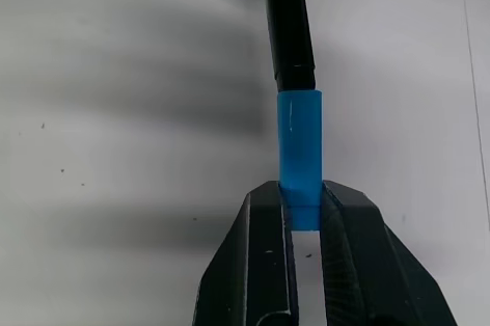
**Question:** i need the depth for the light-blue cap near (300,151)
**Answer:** Approx. 0.09 meters

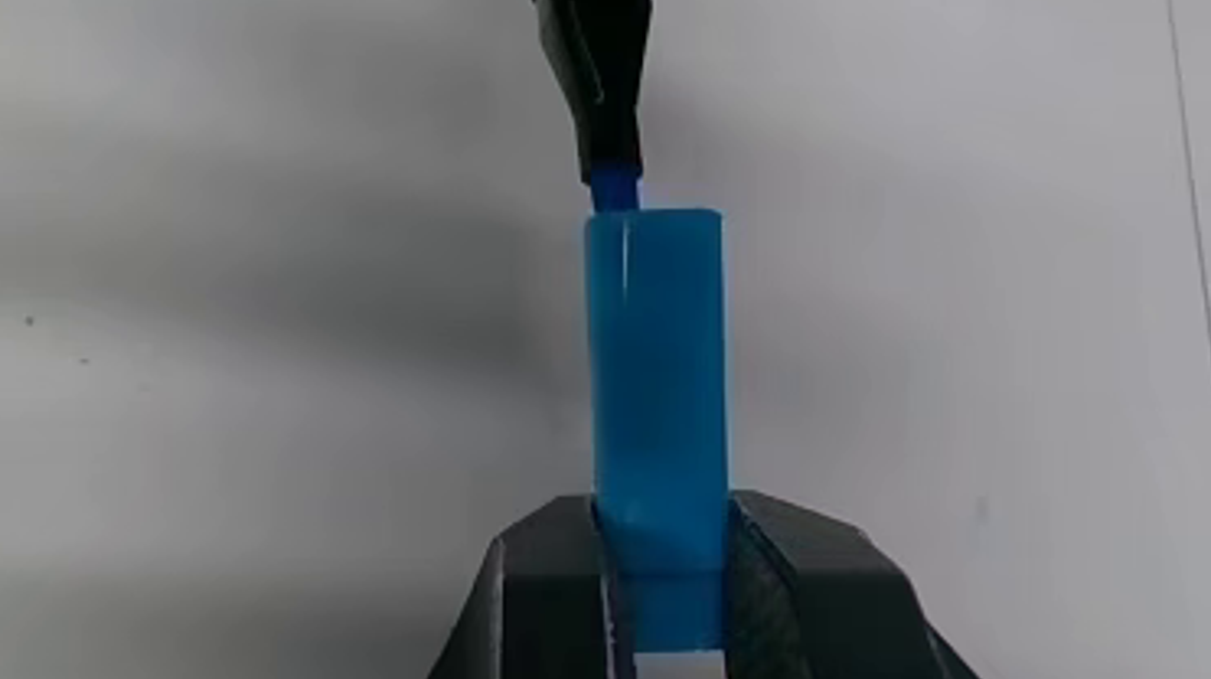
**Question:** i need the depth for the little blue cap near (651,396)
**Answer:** Approx. 0.10 meters

